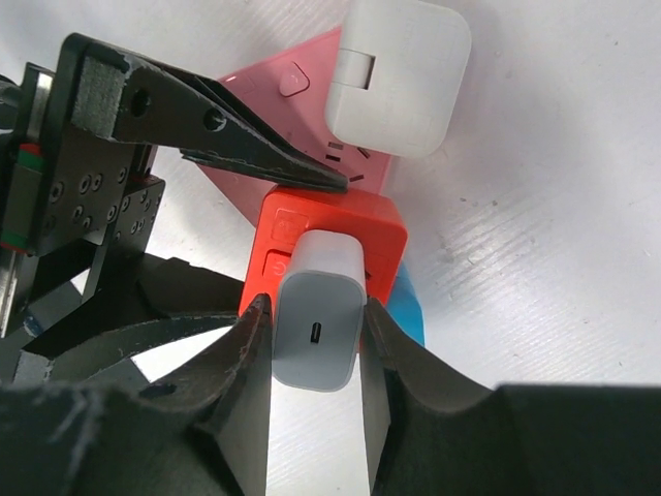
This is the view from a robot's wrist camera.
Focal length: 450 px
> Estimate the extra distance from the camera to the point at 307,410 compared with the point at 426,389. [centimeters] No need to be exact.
23 cm.
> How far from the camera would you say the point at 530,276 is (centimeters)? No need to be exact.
25 cm.
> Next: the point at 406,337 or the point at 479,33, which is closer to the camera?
The point at 406,337.
